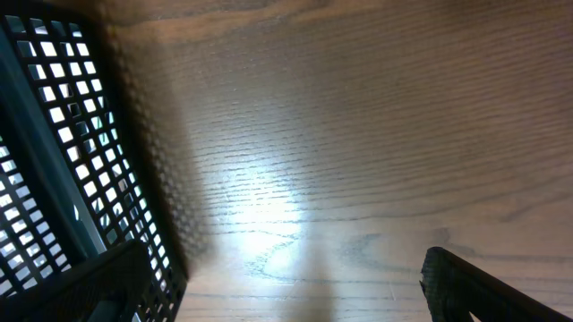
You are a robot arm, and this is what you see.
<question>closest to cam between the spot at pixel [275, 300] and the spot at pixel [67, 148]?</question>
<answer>the spot at pixel [67, 148]</answer>
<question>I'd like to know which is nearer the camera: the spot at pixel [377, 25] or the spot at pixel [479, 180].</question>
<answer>the spot at pixel [377, 25]</answer>
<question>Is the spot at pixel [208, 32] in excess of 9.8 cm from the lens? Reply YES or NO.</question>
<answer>YES</answer>
